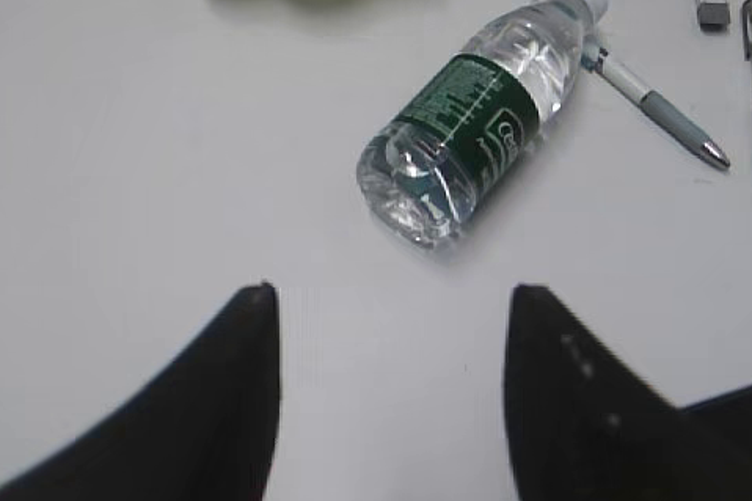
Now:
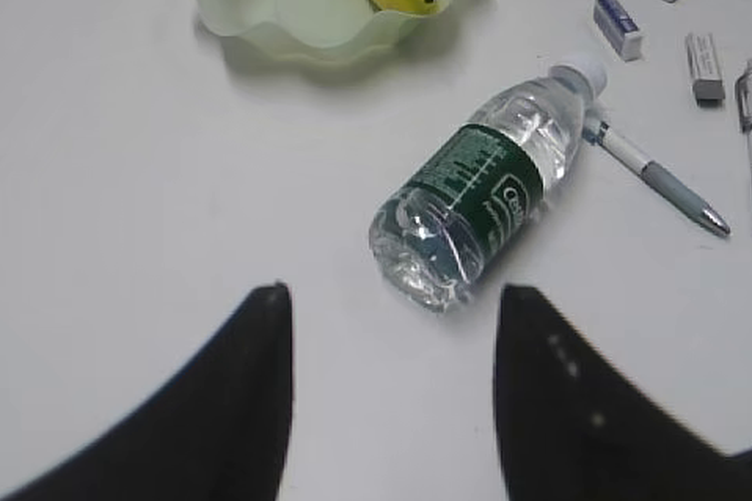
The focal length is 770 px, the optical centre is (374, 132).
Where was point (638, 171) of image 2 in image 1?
[637, 102]
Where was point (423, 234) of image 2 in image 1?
[413, 173]
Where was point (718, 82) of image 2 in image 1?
[723, 5]
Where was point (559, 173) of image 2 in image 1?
[556, 105]
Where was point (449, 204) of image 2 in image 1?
[441, 141]
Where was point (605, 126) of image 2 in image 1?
[604, 53]
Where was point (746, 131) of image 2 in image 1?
[751, 58]
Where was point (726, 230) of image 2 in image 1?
[726, 163]
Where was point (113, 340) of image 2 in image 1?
[92, 278]
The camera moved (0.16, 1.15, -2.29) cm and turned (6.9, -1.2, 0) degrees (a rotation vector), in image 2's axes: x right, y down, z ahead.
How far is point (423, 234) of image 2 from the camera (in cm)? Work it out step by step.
Same point in image 1: (413, 173)
Lens distortion: small
Corrected for the turn = (413, 173) rotated by (-6.9, 1.2, 0) degrees = (430, 267)
Shift in y = 267 - 234 = 33 px
Pixels from centre = 267 - 132 = 135 px
Depth = (focal length * move down - pixels from centre * move ahead) / shift = (770 * 1.15 - 135 * (-2.29)) / 33 = (885.5 - (-309.15)) / 33 = 1194.65 / 33 = 36.2 cm
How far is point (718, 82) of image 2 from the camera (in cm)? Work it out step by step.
Same point in image 1: (723, 5)
Lens distortion: small
Corrected for the turn = (723, 5) rotated by (-6.9, 1.2, 0) degrees = (738, 98)
Shift in x = 738 - 718 = 20 px
Pixels from centre = 738 - 374 = 364 px
Depth = (focal length * move right - pixels from centre * move ahead) / shift = (770 * 0.16 - 364 * (-2.29)) / 20 = (123.2 - (-833.56)) / 20 = 956.76 / 20 = 47.8 cm
